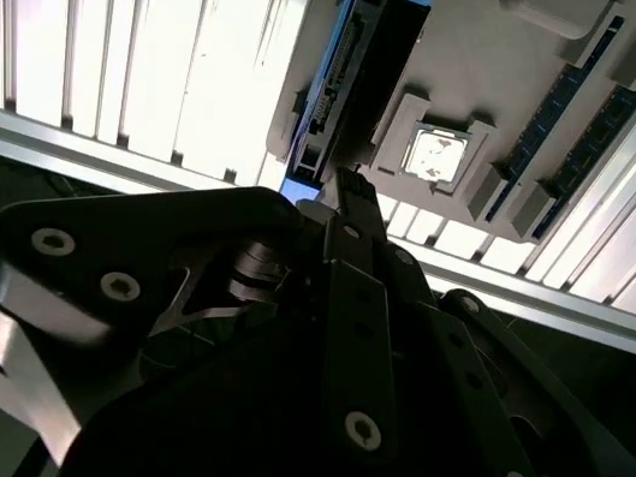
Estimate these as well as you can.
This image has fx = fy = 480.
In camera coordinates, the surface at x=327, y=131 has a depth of 163 mm.
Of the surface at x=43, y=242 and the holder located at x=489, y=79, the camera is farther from the holder located at x=489, y=79.
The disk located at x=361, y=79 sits 154 mm from the camera.
